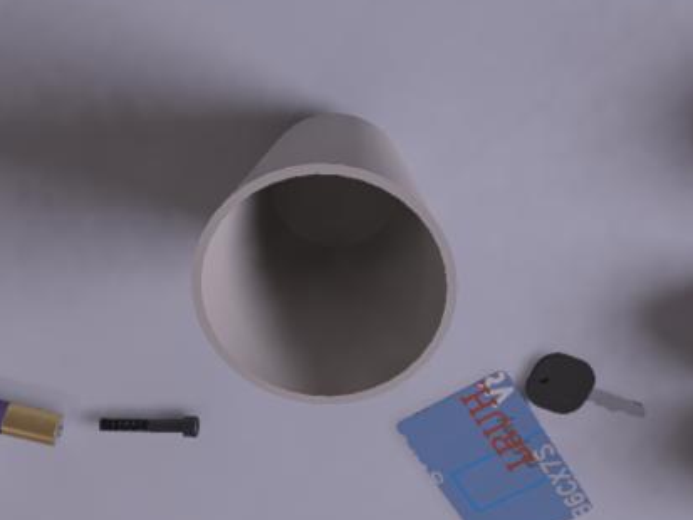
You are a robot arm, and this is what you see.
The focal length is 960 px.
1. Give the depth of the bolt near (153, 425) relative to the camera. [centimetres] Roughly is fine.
about 41 cm
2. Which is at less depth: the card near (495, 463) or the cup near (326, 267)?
the cup
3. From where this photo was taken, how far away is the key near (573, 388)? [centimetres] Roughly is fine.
about 40 cm
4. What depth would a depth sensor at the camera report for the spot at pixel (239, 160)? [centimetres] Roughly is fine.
about 37 cm
